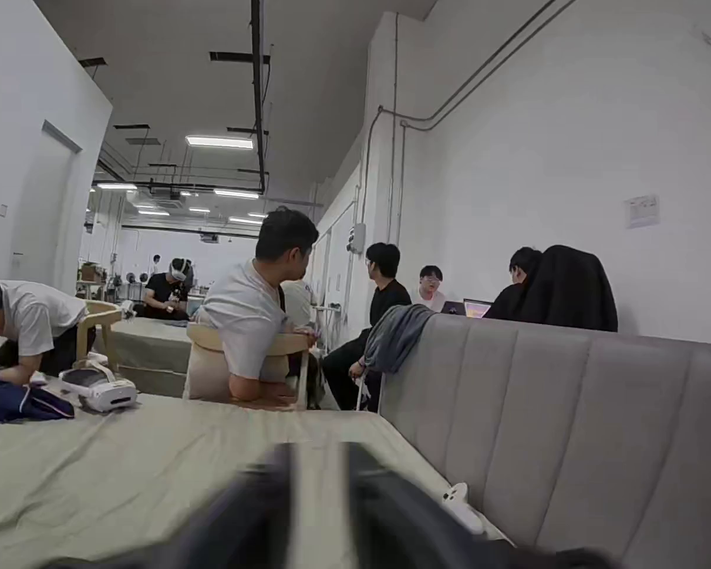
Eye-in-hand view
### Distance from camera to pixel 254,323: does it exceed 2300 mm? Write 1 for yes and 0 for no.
0

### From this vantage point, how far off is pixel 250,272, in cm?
I'd estimate 121.5 cm.

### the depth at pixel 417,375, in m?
0.898 m from the camera.

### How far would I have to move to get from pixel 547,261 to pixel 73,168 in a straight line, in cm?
The distance is about 439.8 cm.

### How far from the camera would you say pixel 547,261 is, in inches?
It's roughly 52.1 in from the lens.

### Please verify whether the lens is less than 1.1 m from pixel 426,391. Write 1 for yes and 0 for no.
1

